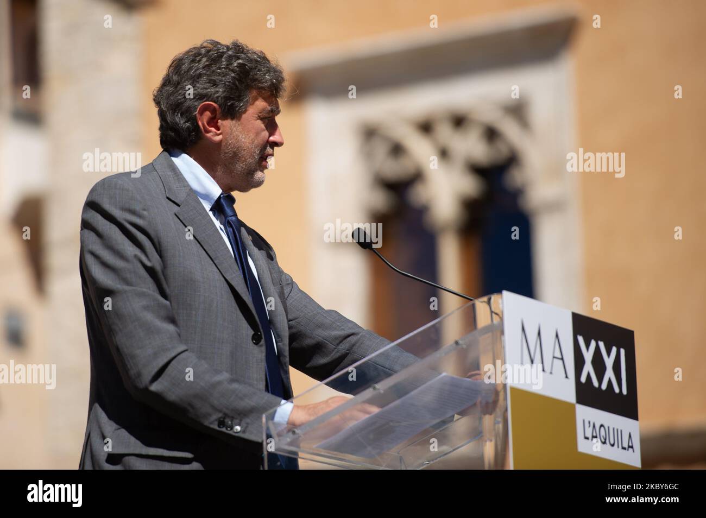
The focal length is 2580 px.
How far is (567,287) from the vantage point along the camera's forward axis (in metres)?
14.1

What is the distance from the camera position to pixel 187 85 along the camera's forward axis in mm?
5219

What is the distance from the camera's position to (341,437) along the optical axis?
14.8 feet

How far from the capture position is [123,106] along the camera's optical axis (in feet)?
56.1

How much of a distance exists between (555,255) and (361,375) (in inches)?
385

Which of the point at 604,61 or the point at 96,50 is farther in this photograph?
the point at 96,50

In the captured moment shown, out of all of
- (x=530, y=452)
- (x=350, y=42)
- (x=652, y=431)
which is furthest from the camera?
(x=350, y=42)

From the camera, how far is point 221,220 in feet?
17.0

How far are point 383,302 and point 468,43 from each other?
1.68 metres

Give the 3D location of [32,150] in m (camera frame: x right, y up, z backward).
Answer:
(-2.61, 0.88, -20.98)

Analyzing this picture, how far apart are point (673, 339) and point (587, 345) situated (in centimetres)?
865

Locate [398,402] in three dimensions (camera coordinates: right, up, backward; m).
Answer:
(0.08, -0.25, -4.57)

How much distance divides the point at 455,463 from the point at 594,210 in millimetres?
9432

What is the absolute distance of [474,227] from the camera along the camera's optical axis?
50.1 feet

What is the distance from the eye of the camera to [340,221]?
1534cm

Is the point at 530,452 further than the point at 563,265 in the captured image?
No

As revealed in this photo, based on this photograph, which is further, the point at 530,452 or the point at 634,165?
the point at 634,165

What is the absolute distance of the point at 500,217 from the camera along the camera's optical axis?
1530 centimetres

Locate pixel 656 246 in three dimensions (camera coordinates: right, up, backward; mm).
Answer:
(1630, 66, -13852)

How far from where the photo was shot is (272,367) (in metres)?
5.01

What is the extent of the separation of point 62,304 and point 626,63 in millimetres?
4399

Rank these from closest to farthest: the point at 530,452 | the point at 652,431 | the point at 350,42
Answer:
1. the point at 530,452
2. the point at 652,431
3. the point at 350,42

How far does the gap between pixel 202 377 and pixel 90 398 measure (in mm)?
389
